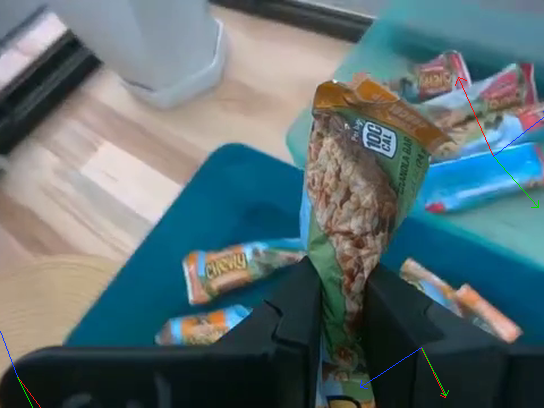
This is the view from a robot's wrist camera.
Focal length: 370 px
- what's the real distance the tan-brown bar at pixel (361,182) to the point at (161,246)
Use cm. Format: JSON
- {"answer_cm": 20.7}
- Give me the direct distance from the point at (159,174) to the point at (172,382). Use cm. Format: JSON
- {"answer_cm": 35.4}
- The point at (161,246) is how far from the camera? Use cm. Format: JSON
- {"answer_cm": 26.6}
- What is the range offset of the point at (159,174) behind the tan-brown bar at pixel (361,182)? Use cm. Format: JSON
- {"answer_cm": 28.5}
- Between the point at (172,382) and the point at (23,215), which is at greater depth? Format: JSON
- {"answer": "point at (23,215)"}
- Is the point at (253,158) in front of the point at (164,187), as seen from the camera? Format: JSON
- {"answer": true}
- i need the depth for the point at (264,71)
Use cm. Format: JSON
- {"answer_cm": 40.6}
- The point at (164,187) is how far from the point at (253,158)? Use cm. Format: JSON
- {"answer_cm": 12.6}
